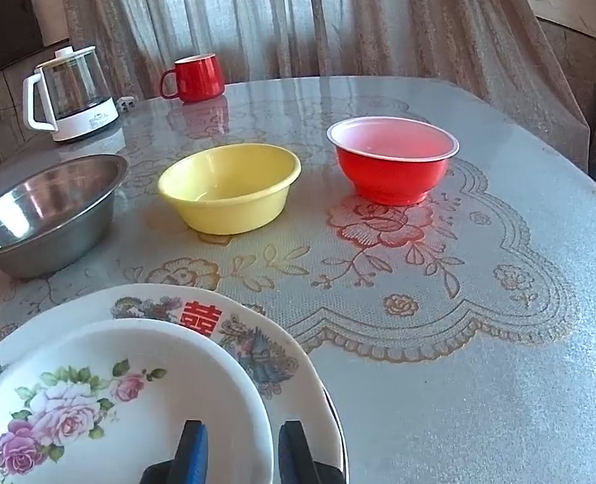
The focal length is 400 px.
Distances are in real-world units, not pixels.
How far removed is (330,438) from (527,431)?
0.381 ft

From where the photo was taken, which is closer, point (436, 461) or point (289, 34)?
point (436, 461)

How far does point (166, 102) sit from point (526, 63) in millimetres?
1659

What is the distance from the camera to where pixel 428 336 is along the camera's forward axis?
0.702 ft

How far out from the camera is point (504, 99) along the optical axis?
1532 millimetres

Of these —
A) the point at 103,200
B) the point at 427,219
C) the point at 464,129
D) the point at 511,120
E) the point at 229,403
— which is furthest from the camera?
the point at 511,120

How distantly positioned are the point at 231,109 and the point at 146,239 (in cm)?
38.6

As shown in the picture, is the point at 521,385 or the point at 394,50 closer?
the point at 521,385

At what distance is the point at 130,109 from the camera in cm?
75.2

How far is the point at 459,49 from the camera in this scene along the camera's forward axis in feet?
4.86

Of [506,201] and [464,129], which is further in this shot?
[464,129]

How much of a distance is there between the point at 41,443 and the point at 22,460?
0.01 meters

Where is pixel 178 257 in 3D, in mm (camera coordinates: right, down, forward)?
(-90, 10, 290)

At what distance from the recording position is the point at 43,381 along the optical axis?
160mm

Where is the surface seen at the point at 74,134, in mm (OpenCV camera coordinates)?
(-385, -214, 610)

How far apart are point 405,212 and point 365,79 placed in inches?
21.88

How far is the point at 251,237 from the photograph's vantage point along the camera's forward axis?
30.3 centimetres

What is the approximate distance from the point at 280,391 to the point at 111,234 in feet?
0.83

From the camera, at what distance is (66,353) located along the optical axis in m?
0.17

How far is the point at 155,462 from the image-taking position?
139 millimetres

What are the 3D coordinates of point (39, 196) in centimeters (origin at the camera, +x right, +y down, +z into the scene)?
(-25.9, -6.0, 34.1)

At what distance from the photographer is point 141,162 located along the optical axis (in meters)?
0.47

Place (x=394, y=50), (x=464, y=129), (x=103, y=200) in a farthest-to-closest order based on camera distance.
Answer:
1. (x=394, y=50)
2. (x=464, y=129)
3. (x=103, y=200)
